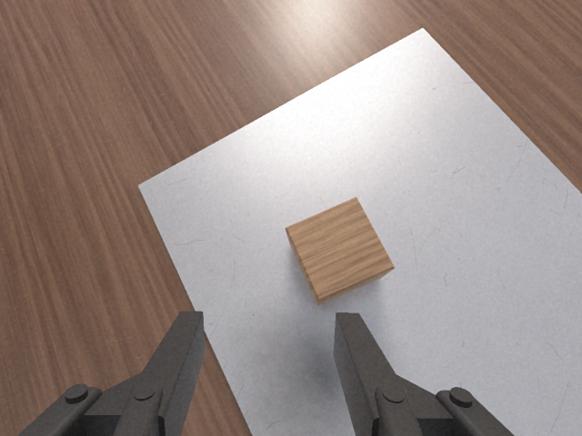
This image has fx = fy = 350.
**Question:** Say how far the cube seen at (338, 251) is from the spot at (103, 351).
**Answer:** I get 5.7 inches.

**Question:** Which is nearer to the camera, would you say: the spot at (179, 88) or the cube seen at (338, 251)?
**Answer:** The cube seen at (338, 251) is nearer.

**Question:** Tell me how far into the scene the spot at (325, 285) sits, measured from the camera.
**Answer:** The spot at (325, 285) sits about 6.1 inches away.

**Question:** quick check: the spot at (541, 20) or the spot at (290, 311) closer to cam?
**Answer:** Looks like the spot at (290, 311).

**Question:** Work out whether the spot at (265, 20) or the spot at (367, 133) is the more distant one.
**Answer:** the spot at (265, 20)

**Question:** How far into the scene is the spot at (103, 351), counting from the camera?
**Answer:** It's 7.5 inches away.

